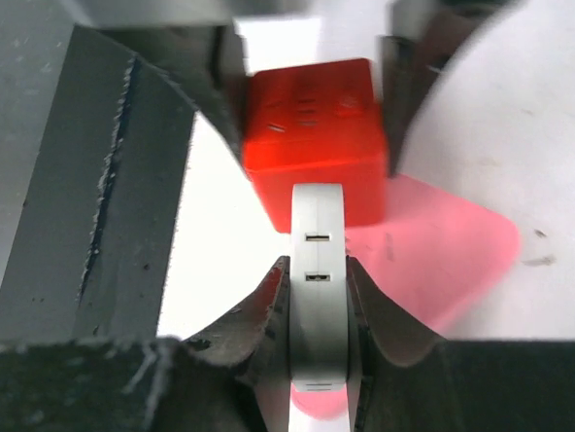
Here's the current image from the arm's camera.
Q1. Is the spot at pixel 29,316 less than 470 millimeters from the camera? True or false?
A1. True.

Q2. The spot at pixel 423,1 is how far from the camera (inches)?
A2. 4.4 inches.

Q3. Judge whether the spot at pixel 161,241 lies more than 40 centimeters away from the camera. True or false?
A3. False.

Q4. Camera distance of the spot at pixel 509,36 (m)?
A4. 0.265 meters.

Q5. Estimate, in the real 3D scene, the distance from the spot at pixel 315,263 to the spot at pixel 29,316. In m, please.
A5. 0.265 meters.

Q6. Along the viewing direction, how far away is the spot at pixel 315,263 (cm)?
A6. 12.3 centimeters.

